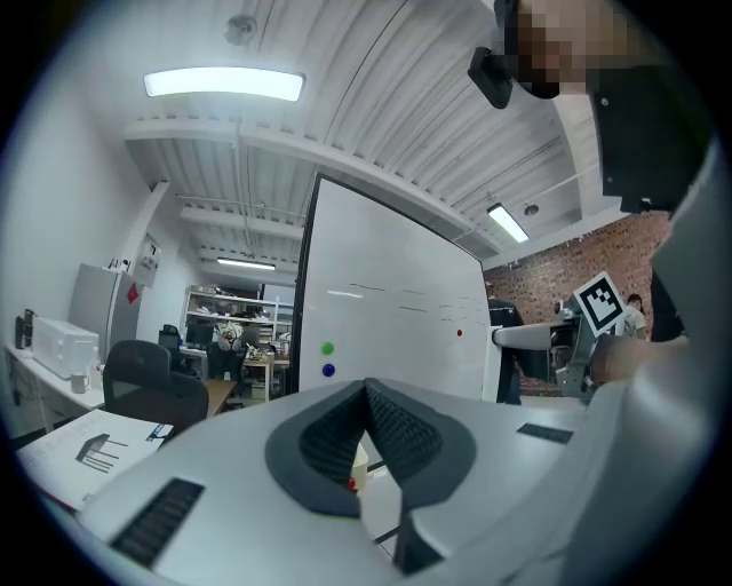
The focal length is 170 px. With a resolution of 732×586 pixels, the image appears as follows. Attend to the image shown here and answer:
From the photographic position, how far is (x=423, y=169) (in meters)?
1.782

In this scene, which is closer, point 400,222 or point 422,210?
point 400,222

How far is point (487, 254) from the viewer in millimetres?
3565

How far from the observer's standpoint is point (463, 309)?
84.3 cm

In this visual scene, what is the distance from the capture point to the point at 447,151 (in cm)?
149.7

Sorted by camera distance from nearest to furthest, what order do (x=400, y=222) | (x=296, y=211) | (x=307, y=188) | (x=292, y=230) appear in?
(x=400, y=222), (x=307, y=188), (x=296, y=211), (x=292, y=230)

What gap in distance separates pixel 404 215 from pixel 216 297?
4.220 meters

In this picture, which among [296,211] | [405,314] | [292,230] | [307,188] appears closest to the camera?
[405,314]

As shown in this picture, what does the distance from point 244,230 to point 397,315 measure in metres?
3.527

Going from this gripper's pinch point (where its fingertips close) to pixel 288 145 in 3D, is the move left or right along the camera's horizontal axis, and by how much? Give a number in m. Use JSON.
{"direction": "left", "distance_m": 0.716}

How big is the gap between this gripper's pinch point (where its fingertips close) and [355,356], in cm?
35.6

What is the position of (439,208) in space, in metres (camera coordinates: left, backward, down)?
(-1.013, -2.116, -1.129)

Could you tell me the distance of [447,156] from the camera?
5.111 ft

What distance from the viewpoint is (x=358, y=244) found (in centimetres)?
54.1

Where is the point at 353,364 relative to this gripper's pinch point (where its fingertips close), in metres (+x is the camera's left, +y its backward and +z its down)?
(0.039, -0.326, 0.141)

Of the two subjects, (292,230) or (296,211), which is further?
(292,230)

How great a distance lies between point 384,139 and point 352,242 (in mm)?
1662

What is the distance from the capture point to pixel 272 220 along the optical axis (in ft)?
8.601

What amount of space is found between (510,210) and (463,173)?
1.241 meters

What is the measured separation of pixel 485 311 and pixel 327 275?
3.602 feet

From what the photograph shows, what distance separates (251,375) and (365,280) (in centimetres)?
371.4

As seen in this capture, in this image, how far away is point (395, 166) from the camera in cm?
173.7

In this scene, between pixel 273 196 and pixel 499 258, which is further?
pixel 499 258

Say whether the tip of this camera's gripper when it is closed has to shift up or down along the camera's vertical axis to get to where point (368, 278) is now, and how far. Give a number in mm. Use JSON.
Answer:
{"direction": "up", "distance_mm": 93}

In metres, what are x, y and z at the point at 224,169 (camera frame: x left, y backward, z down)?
(1.750, -1.515, -1.514)

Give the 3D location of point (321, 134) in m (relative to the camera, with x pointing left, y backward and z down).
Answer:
(0.433, -1.336, -1.564)

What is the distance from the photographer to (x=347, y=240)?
519mm
